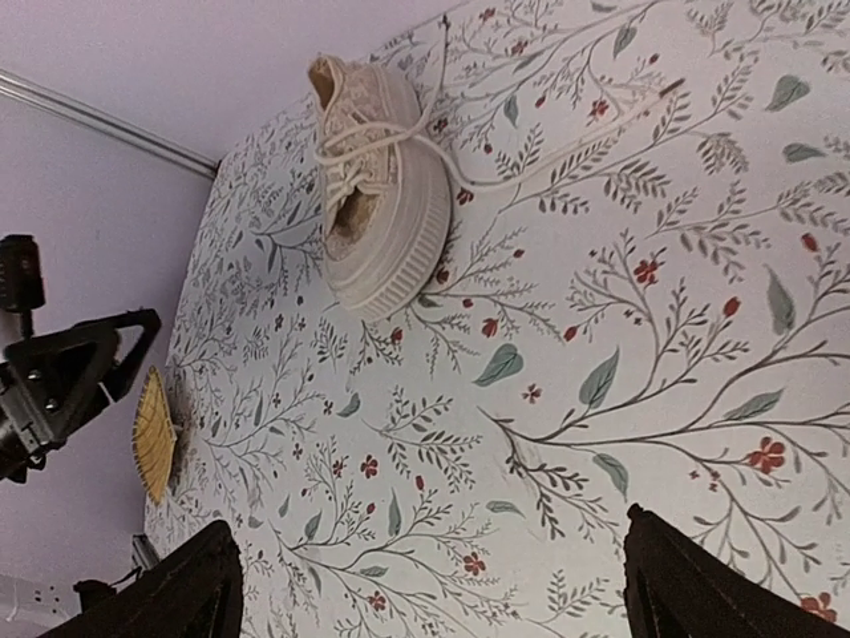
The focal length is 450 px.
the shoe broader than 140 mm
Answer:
no
